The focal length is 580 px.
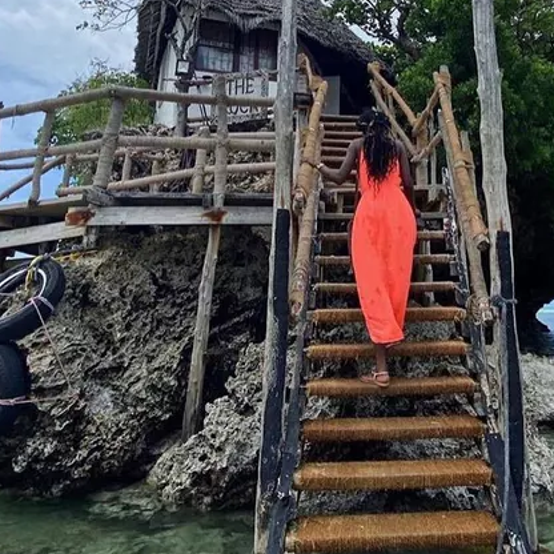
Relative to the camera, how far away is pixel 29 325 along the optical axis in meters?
6.48

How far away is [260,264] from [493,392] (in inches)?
176

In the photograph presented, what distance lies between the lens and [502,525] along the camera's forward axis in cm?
334

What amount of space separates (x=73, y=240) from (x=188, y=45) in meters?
8.42

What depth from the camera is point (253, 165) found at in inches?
279

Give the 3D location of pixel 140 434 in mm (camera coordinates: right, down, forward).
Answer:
(-1525, 1796, 6852)

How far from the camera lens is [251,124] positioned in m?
13.5

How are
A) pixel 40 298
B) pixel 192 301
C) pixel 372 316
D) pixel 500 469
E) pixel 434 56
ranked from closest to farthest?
pixel 500 469
pixel 372 316
pixel 40 298
pixel 192 301
pixel 434 56

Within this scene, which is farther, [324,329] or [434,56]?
[434,56]

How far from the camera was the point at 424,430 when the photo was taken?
12.9ft

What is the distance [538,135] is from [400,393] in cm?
725

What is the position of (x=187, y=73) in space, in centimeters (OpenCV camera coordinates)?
(-214, -498, 1441)

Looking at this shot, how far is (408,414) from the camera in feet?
17.6

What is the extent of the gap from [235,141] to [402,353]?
158 inches

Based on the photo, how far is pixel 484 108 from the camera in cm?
459

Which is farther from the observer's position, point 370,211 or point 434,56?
point 434,56

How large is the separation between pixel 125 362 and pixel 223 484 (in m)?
2.11

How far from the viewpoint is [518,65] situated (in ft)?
31.4

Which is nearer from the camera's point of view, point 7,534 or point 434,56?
point 7,534

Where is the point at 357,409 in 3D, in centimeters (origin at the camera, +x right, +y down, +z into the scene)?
(79, 127, 549)

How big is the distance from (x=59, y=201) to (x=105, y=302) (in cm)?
131

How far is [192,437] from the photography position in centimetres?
624

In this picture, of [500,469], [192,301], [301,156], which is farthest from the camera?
[192,301]
